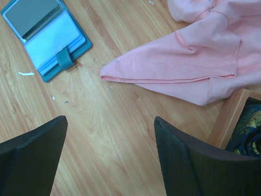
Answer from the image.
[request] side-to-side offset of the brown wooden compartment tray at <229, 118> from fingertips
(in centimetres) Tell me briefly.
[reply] Around 13.3 cm right.
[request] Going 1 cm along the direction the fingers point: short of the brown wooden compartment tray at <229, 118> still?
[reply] Yes.
